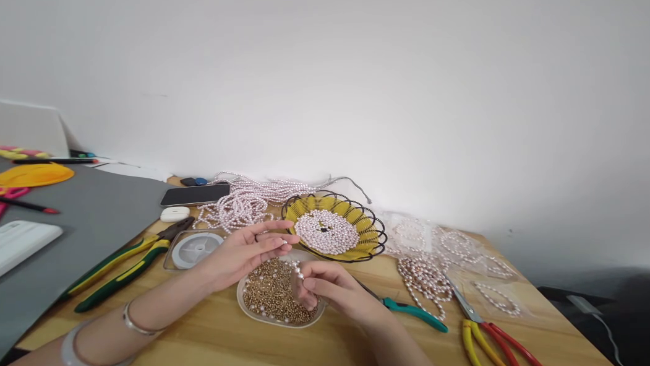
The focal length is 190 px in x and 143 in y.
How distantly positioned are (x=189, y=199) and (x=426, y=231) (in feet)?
3.310

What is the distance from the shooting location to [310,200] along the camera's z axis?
19.00 inches

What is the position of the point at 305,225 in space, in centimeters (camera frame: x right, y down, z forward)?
(-4.6, 12.2, 42.9)

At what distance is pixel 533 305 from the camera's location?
461 millimetres

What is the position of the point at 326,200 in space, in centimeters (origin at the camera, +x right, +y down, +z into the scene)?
(0.1, 5.8, 50.0)

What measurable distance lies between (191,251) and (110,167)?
0.420 m

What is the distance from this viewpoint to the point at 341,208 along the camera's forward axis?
500 millimetres

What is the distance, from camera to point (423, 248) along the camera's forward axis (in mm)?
484

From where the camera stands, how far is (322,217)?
472mm

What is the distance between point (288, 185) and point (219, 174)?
0.202m

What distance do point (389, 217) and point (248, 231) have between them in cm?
38.2

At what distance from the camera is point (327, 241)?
410 millimetres

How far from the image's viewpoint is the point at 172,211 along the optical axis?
1.173 feet

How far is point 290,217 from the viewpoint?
418 millimetres

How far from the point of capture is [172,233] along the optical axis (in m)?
0.324

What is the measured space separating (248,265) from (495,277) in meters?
0.516

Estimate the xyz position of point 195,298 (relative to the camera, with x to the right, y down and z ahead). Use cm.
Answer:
(-15.5, 18.3, 22.2)
